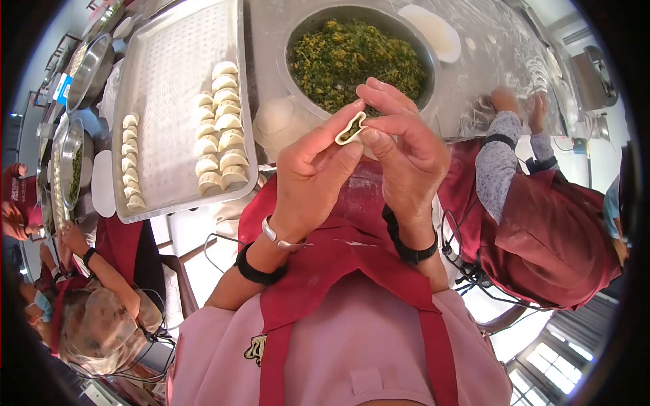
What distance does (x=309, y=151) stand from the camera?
6.98 inches

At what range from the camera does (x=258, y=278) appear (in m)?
0.235

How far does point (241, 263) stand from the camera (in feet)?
0.757

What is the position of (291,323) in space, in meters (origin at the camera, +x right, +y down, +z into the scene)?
(-0.028, 0.128, 0.177)

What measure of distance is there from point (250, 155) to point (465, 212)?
1.616 feet

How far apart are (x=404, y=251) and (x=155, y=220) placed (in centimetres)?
138.4

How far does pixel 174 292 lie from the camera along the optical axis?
0.530m

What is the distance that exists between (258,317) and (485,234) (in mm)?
456

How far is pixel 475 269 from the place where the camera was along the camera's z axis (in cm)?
41.7

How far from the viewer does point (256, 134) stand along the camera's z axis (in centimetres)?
35.9

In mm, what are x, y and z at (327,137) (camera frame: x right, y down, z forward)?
(7, -49, 174)

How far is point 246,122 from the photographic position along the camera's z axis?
1.028 ft

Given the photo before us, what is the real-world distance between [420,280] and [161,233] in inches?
53.82

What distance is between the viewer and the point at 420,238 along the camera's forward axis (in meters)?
0.216

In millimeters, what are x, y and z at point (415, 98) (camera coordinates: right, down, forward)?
(176, -176, 321)

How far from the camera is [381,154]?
0.178 metres
